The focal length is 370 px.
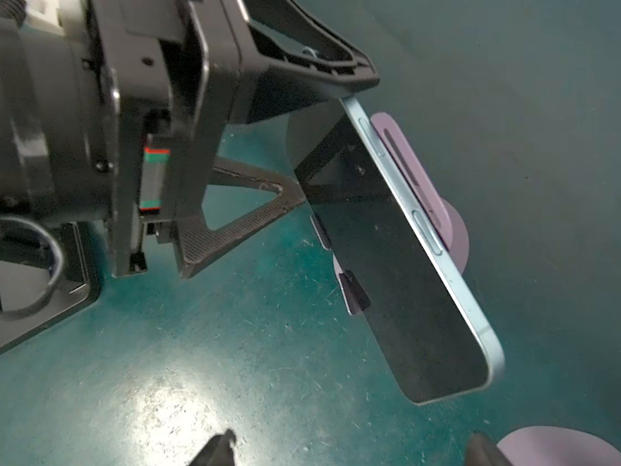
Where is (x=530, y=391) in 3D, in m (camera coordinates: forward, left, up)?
(0.198, -0.124, -0.084)

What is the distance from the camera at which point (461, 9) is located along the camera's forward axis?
10.88 inches

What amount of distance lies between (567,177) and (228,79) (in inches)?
8.74

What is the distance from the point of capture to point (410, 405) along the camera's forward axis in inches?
8.41

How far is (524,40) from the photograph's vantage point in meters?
0.255

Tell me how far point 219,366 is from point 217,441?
0.575ft

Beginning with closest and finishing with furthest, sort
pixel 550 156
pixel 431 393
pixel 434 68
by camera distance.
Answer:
pixel 431 393, pixel 550 156, pixel 434 68

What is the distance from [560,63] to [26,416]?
43.9 centimetres

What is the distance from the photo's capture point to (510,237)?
0.729 feet

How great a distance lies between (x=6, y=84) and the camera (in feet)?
0.343

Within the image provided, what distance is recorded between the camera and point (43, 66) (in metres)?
0.109

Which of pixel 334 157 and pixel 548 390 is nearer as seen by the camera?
pixel 334 157

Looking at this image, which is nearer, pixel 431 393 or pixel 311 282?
pixel 431 393

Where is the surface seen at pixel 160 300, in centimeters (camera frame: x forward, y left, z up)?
(28.0, 10.6, -4.6)

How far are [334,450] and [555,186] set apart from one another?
20.4cm

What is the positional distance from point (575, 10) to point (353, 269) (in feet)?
0.802

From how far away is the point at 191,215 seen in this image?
0.138 m

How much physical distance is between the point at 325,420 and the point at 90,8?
0.696 feet

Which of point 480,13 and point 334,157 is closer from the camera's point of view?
point 334,157

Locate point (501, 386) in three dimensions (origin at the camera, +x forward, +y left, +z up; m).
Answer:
(0.202, -0.110, -0.082)

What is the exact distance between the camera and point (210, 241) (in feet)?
0.608

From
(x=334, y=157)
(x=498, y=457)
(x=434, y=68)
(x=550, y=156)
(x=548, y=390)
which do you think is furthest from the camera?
(x=434, y=68)

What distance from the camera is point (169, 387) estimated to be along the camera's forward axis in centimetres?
26.0
